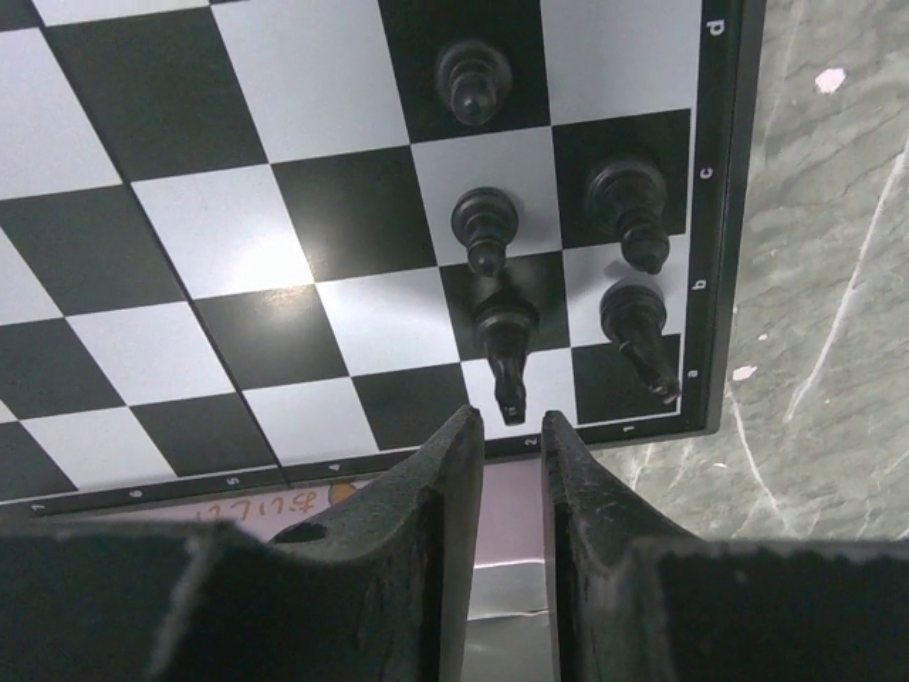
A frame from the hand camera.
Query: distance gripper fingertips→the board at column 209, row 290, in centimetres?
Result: Around 8.3 cm.
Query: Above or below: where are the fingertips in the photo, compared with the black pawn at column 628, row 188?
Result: Below.
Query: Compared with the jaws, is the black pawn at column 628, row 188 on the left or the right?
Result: Right.
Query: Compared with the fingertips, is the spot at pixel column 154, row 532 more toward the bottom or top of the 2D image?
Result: Bottom.
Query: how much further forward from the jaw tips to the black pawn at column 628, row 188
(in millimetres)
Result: Around 33 mm.
